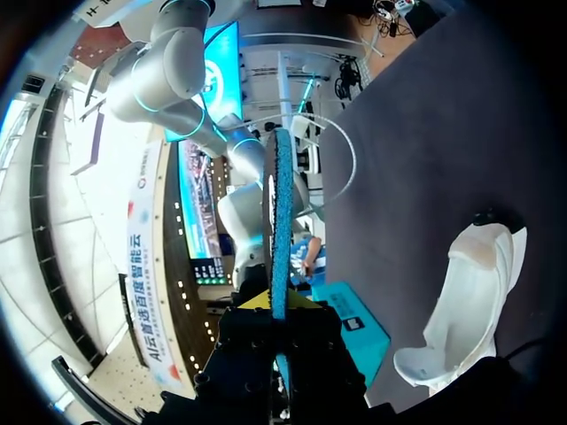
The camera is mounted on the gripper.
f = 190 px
Which is nearer to us in this shot, the spot at <265, 75> or the insole at <281, 230>?
a) the spot at <265, 75>
b) the insole at <281, 230>
b
How far off is the spot at <198, 199> from the insole at <281, 230>?
a) 7.88 metres
b) 14.78 metres
c) 4.20 metres
a
How far from the camera would you say the spot at <244, 83> is?
a) 1.81 metres
b) 2.99 metres
b
is the spot at <320, 149> further away than 0.5 metres from cam
a) No
b) Yes
b
